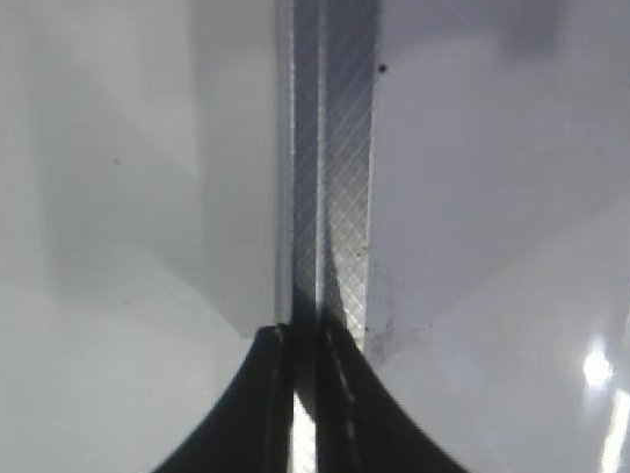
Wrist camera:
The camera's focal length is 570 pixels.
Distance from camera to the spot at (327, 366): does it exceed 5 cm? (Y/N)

Y

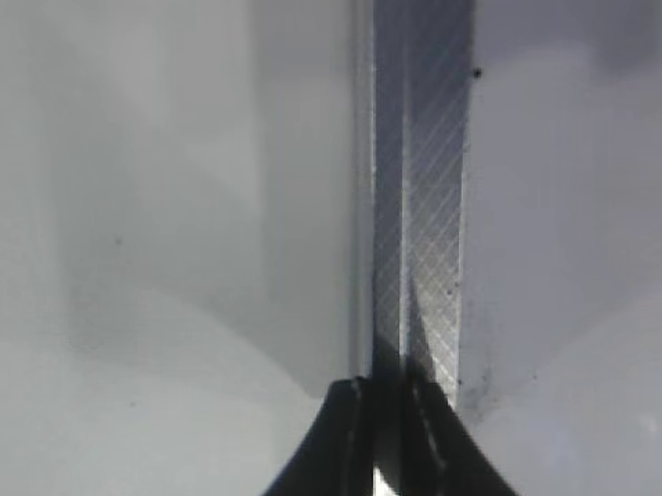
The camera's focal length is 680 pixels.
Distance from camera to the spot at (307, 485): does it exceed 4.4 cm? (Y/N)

Y

